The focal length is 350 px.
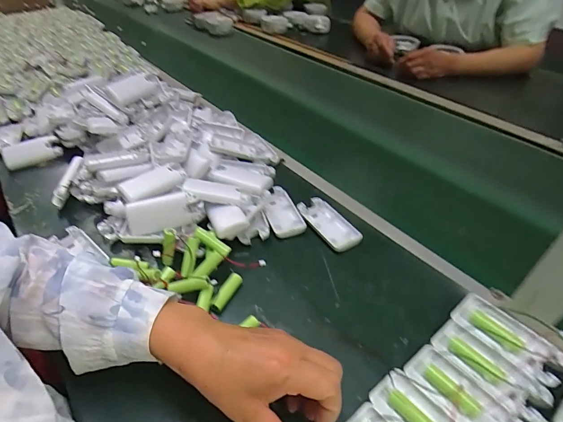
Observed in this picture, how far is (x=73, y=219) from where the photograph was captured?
496mm

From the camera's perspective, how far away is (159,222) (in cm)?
44.7

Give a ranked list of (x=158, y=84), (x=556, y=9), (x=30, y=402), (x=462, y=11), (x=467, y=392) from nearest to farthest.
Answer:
1. (x=30, y=402)
2. (x=467, y=392)
3. (x=158, y=84)
4. (x=556, y=9)
5. (x=462, y=11)

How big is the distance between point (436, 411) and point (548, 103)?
992mm

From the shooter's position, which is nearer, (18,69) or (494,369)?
(494,369)

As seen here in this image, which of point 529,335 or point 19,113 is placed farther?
point 19,113

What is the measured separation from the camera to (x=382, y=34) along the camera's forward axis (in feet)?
3.47

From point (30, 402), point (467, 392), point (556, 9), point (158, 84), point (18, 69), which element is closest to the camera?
point (30, 402)

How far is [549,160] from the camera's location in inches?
25.63

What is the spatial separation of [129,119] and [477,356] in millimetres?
594

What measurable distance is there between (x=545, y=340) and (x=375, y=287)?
161 millimetres

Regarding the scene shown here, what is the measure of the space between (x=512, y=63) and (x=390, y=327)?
924 millimetres

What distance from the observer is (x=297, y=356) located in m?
0.28

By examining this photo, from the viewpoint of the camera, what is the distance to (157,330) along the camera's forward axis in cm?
28.4

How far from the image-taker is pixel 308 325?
15.49 inches

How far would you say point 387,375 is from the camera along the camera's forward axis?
0.34m

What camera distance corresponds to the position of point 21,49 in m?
0.91

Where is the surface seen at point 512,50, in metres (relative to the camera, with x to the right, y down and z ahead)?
(0.595, -0.417, 0.983)

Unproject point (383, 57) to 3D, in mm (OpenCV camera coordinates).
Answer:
(287, -438, 1037)

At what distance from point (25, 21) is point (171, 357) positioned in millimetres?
1309

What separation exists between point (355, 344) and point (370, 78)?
730 mm

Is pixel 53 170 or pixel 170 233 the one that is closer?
pixel 170 233

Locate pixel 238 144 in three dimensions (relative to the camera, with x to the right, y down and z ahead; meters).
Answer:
(-0.076, -0.115, 0.601)
